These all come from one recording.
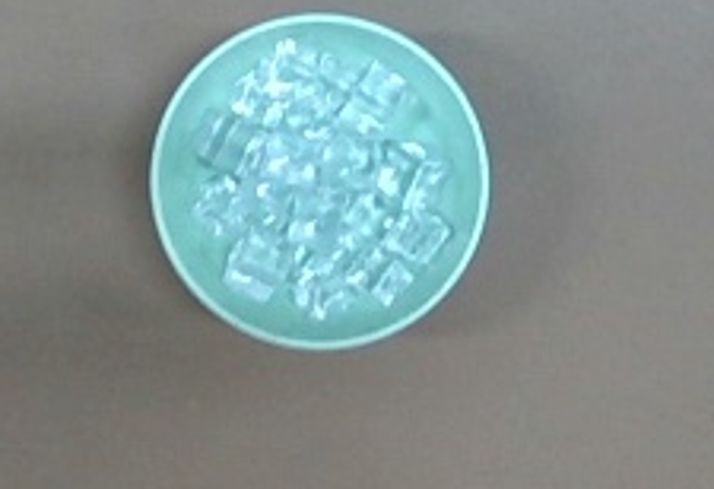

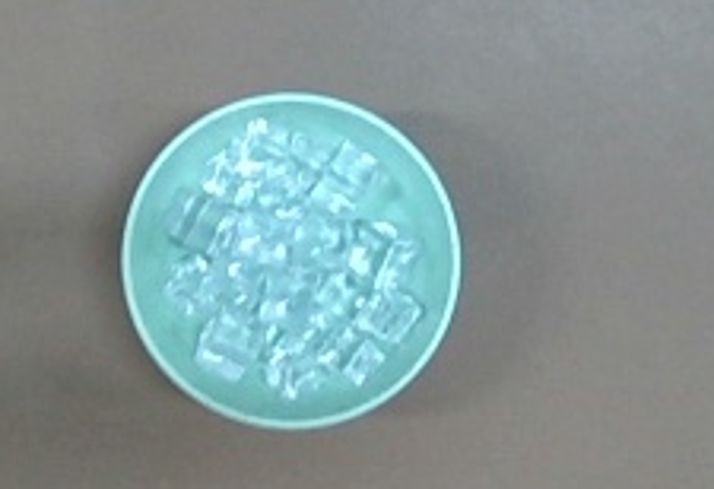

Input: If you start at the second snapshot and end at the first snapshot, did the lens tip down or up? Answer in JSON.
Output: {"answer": "down"}
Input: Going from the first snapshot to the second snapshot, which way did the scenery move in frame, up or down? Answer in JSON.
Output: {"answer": "down"}
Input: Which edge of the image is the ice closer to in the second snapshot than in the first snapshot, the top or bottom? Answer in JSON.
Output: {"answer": "bottom"}
